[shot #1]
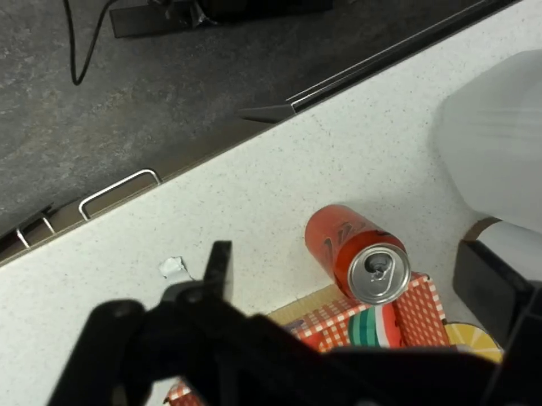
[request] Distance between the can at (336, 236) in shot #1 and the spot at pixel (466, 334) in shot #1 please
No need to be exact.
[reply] Approx. 152 mm
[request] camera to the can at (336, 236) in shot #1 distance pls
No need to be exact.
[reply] Approx. 371 mm
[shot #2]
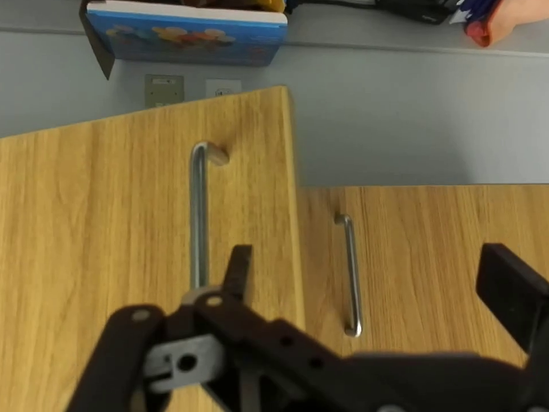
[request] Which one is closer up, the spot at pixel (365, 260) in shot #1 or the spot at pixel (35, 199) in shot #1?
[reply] The spot at pixel (365, 260) in shot #1
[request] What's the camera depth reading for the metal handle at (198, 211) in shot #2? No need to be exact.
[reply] Approx. 204 mm
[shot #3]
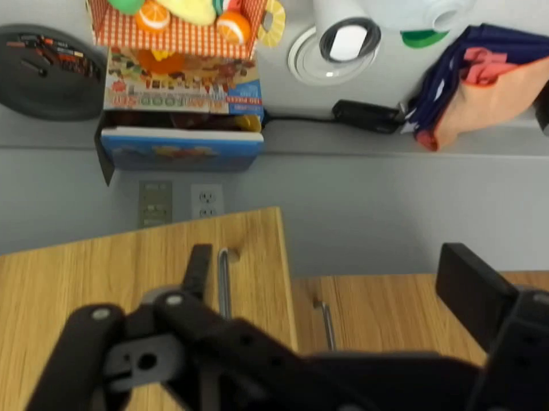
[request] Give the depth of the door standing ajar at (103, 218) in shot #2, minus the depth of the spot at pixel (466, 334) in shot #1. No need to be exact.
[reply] -145 mm
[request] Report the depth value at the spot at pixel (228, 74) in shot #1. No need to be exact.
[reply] Approx. 1240 mm
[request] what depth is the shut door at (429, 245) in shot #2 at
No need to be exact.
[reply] Approx. 405 mm
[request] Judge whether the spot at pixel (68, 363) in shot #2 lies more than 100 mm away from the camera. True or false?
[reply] True
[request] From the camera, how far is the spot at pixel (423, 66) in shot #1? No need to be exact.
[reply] Approx. 438 mm
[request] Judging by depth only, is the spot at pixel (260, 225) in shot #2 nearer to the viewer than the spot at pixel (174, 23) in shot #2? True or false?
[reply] True
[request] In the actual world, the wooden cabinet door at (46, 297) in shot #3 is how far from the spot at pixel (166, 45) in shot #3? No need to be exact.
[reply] Approx. 457 mm
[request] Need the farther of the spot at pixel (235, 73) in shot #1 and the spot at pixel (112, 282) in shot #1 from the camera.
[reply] The spot at pixel (235, 73) in shot #1
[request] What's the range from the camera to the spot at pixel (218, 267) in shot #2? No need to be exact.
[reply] Approx. 212 mm
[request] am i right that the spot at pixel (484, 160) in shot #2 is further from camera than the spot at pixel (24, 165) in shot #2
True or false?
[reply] True
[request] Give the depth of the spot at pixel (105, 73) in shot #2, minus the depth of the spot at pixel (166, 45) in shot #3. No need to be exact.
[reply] 120 mm
